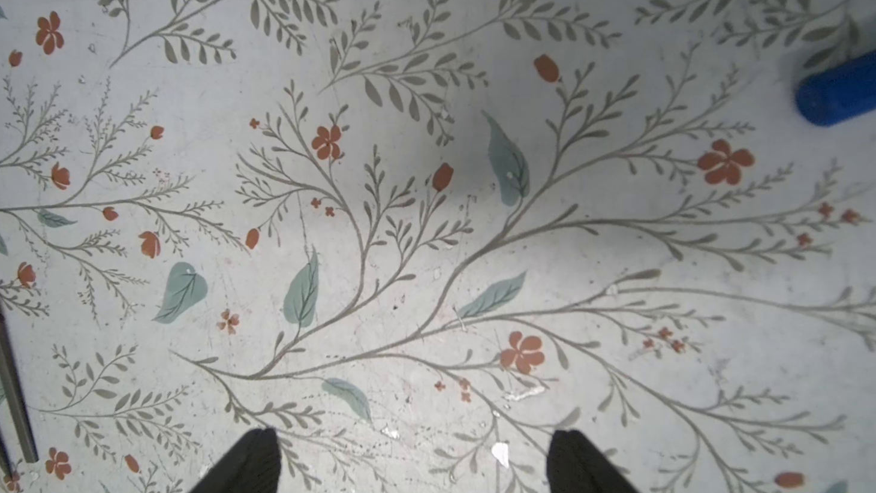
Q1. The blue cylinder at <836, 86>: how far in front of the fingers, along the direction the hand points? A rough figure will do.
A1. The forward offset of the blue cylinder at <836, 86> from the gripper's fingertips along the gripper's pointing direction is 6 cm.

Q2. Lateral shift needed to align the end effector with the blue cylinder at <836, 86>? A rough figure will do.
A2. Measured sideways from the fingers, the position of the blue cylinder at <836, 86> is 12 cm to the right.

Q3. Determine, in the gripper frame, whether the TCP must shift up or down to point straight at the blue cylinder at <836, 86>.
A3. In the gripper's own frame, pointing straight at the blue cylinder at <836, 86> requires the gripper to move up.

